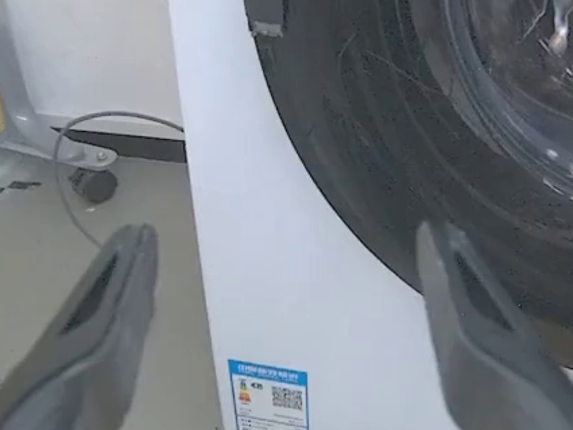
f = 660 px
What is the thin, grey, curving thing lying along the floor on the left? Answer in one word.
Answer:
Cable
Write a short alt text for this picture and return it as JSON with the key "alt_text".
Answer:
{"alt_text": "Close view of a white front-loading appliance with a round dark door and a blue-and-white label, seen between two gripper fingers."}
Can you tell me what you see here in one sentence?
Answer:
I see my two grey gripper fingers in front of a white washing machine with a dark round door, with a grey floor and a caster wheel off to the left.
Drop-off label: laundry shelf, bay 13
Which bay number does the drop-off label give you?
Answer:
The label gives bay 13.
Camera-wise, pixel 343,259 or pixel 521,181, which is closer?
Answer:
pixel 521,181
Pixel 488,14 and the machine at 251,303: distance? Use centimeters.
Answer:
27.2 centimeters
